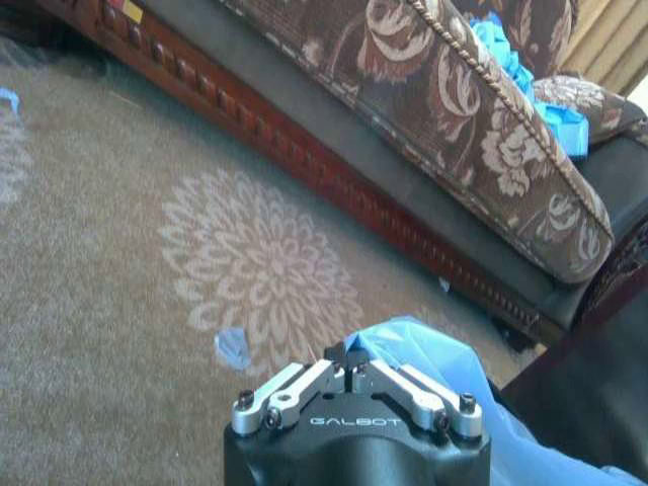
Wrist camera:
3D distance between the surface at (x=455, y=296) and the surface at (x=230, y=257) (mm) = 883
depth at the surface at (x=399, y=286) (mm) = 955
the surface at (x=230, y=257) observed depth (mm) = 590
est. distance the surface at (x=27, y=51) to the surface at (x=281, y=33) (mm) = 435
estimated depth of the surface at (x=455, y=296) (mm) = 1194
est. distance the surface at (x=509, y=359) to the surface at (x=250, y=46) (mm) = 1165
